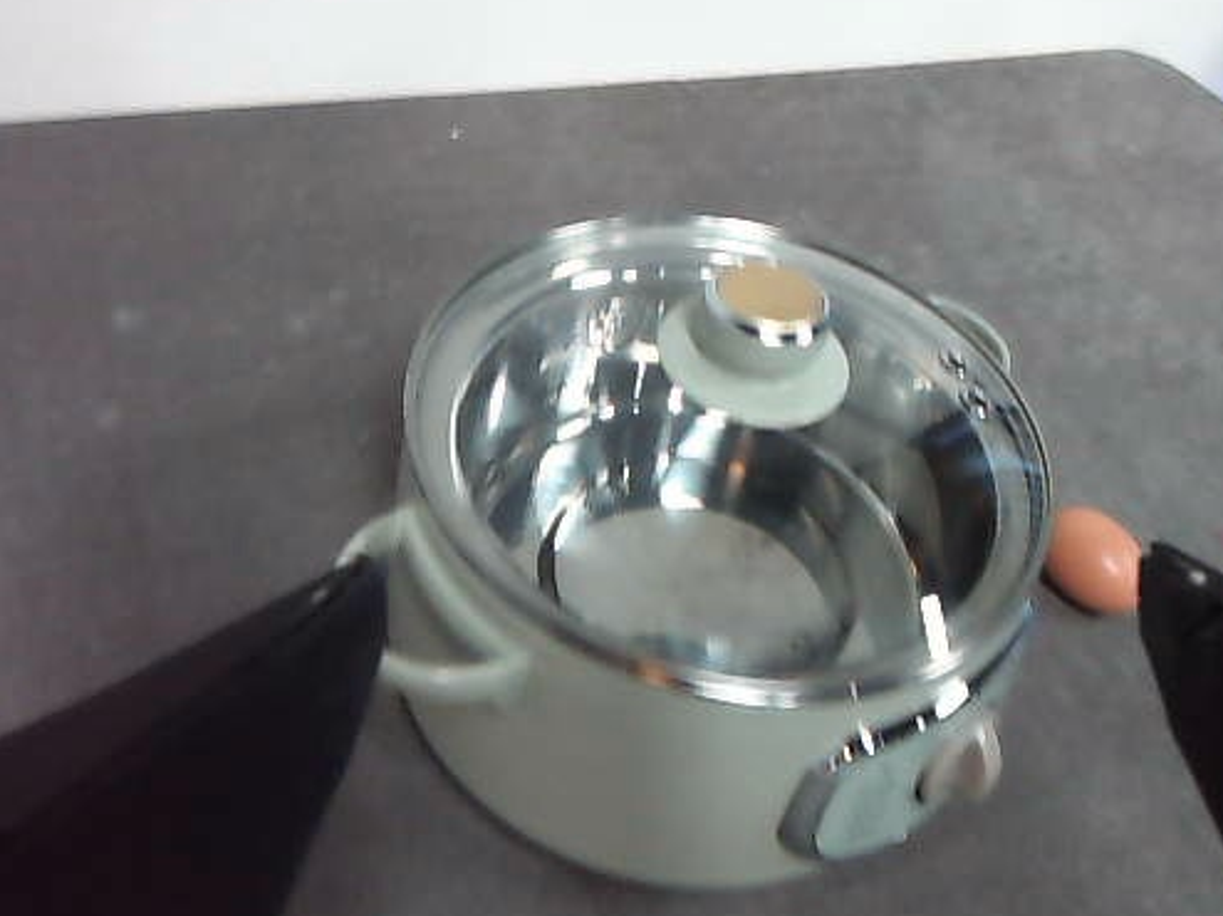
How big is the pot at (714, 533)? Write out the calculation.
Physical span ≈ 27.0 cm
Edge pixels: (626, 877), (760, 225)
Apparent span = √((760 - 626)² + (877 - 225)²) = 666 px
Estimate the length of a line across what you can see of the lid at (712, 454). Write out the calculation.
Physical span ≈ 23.4 cm
Edge pixels: (421, 340), (1027, 578)
Apparent span = √((1027 - 421)² + (578 - 340)²) = 651 px
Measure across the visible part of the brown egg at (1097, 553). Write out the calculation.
Physical span ≈ 4.7 cm
Edge pixels: (1086, 607), (1106, 515)
Apparent span = √((1106 - 1086)² + (607 - 515)²) = 94 px
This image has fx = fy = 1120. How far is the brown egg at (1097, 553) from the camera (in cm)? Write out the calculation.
Distance from the camera = focal length × physical span / apparent span = 1120 × 4.7 / 94 = 56.0 cm
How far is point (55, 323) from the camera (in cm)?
56.4
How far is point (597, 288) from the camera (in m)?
0.465
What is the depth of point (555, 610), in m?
0.334
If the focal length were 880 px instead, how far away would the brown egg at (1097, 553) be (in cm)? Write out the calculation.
Distance from the camera = focal length × physical span / apparent span = 880 × 4.7 / 94 = 44.0 cm
